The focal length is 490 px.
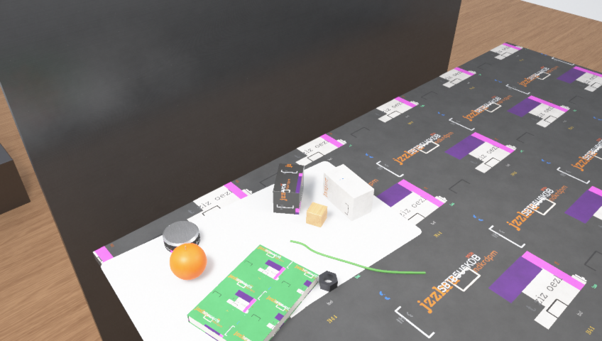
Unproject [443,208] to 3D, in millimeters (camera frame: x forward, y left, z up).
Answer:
(1297, -374, -100)

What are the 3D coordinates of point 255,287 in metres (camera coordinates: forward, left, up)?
(1.052, 0.098, -0.249)

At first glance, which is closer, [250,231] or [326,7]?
[250,231]

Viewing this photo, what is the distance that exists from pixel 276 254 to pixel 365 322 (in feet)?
0.823

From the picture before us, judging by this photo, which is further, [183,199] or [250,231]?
[183,199]

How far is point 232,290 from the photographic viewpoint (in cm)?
104.6

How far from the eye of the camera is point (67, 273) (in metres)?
2.104

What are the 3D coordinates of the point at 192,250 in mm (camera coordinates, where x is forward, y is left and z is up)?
(1071, 235, -173)

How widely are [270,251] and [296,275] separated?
94 millimetres

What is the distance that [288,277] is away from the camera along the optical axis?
1075 millimetres

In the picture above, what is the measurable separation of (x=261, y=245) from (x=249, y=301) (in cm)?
16.1

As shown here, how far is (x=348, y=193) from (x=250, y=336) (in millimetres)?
431

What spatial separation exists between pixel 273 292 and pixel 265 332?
99mm

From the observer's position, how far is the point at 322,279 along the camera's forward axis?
1077 millimetres

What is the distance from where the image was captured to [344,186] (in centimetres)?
124.3

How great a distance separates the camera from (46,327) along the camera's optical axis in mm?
1890

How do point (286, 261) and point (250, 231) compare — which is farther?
point (250, 231)

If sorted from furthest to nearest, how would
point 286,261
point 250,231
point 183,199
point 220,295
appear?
1. point 183,199
2. point 250,231
3. point 286,261
4. point 220,295

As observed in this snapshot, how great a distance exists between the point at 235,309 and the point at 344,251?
0.991 feet

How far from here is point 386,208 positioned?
1295mm

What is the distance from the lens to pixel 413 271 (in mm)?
1116

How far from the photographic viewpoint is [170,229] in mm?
1177

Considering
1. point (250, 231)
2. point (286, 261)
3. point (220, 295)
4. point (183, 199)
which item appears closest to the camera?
point (220, 295)
